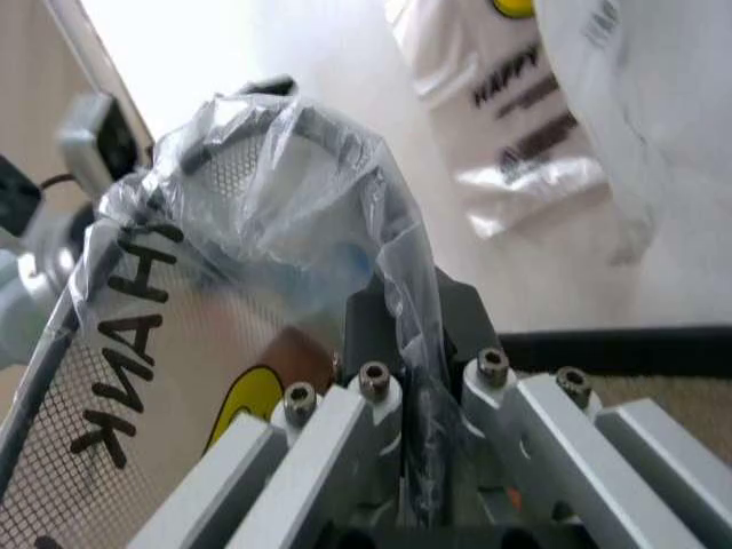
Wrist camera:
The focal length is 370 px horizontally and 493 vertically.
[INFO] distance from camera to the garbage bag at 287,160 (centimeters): 14.4
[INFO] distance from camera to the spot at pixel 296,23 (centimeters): 49.6
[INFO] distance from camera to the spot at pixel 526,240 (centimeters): 44.5
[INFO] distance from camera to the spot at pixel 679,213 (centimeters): 34.7
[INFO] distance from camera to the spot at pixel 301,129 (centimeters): 13.9
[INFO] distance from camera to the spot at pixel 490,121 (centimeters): 40.4
